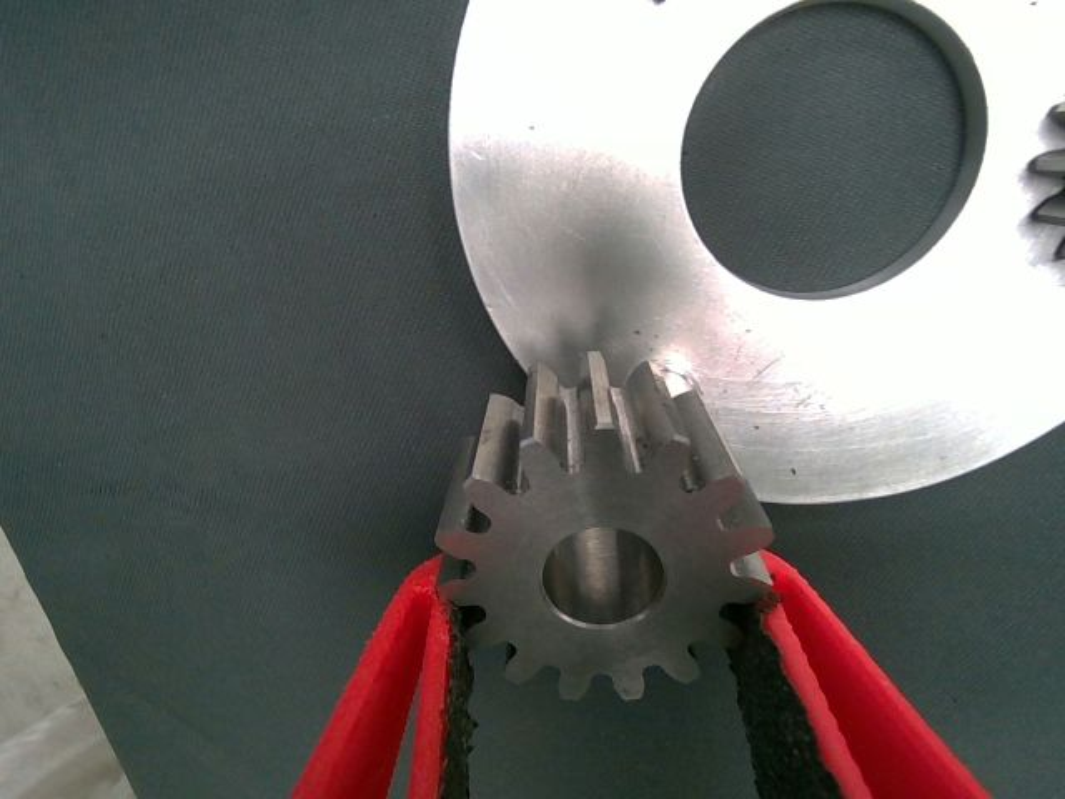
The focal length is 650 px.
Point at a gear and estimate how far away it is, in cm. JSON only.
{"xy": [604, 525], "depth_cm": 7.6}
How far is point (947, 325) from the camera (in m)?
0.12
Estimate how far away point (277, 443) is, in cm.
15.6
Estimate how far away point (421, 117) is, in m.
0.12
